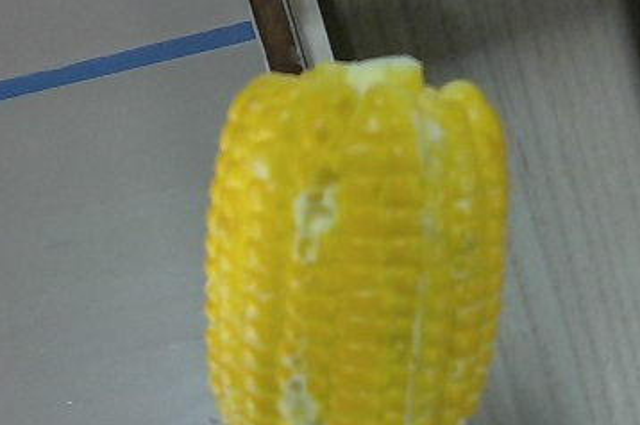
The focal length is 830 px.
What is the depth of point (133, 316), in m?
0.434
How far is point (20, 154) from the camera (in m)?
0.432
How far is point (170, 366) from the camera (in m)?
0.434
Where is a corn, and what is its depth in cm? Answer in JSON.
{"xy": [356, 218], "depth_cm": 11.7}
